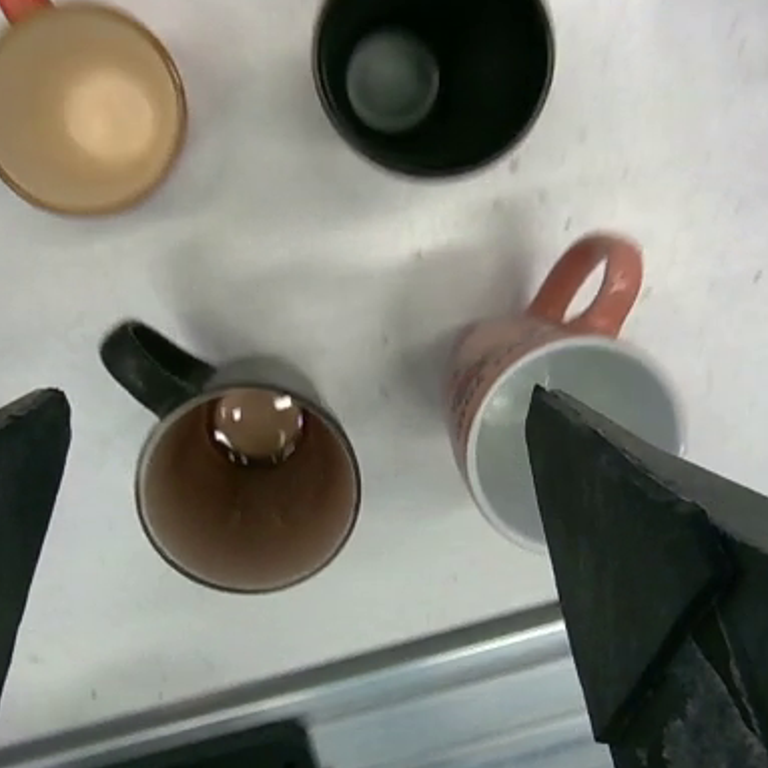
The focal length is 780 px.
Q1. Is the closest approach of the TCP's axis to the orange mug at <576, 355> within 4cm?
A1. no

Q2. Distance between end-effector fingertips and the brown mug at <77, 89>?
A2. Measured at the fingertips, my distance to the brown mug at <77, 89> is 18cm.

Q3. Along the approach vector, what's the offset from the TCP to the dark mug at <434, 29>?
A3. Along where the gripper points, the separation between its tips and the dark mug at <434, 29> is 17cm.

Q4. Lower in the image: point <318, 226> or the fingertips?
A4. In the image, the fingertips appear lower than point <318, 226>.

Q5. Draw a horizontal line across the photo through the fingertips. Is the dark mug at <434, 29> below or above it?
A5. The dark mug at <434, 29> appears above the fingertips in the photo.

